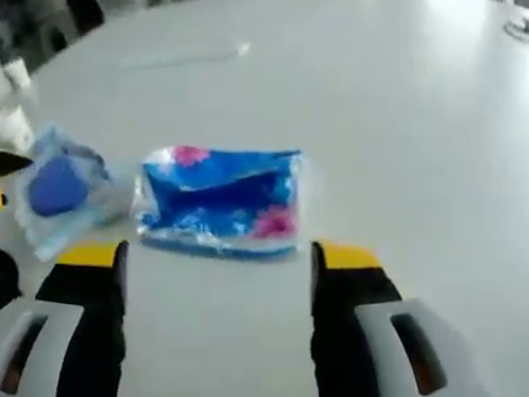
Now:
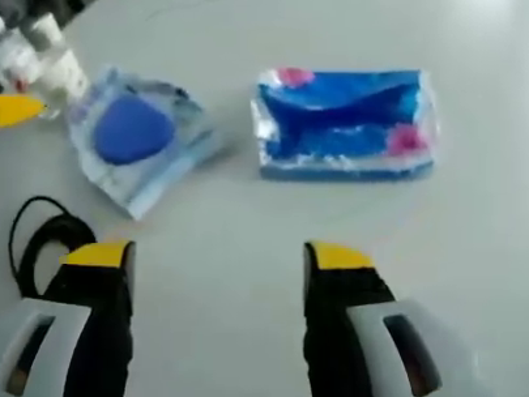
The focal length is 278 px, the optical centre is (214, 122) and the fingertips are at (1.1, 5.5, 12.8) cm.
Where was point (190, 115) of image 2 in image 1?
[99, 182]
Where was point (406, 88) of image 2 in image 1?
[277, 174]
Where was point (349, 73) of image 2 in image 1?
[243, 153]
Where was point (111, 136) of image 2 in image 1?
[41, 190]
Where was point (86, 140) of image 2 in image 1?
[24, 190]
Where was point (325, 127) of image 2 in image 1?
[199, 205]
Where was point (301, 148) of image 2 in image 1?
[175, 222]
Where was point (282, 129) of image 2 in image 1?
[162, 204]
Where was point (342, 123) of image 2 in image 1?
[216, 203]
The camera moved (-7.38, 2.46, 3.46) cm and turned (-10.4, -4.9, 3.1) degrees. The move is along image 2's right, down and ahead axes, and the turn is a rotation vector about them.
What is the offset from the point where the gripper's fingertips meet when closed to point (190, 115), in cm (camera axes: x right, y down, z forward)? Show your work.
Same point in image 1: (99, 182)
Lens distortion: too large to triangulate
Estimated depth ~ 25.9 cm
Right of the camera = (x - centre x) * depth / focal length = (190 - 214) * 25.9 / 278 = -2.2 cm
Down from the camera = (y - centre y) * depth / focal length = (115 - 122) * 25.9 / 278 = -0.7 cm
Offset = (right, down, depth) - fingertips = (-2.2, -0.7, 25.9) - (1.1, 5.5, 12.8) = (-3.3, -6.2, 13.1) cm
If I closed now, would that point be between the fingertips? no
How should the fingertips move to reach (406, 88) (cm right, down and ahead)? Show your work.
Same point in image 1: (277, 174)
Lens distortion: too large to triangulate
Estimated depth ~ 16.3 cm
Right of the camera ~ 13.8 cm
Down from the camera ~ -2.5 cm
Offset = (right, down, depth) - fingertips = (13.8, -2.5, 16.3) - (1.1, 5.5, 12.8) = (12.7, -8.0, 3.5) cm
If I closed now, would that point be between the fingertips? no
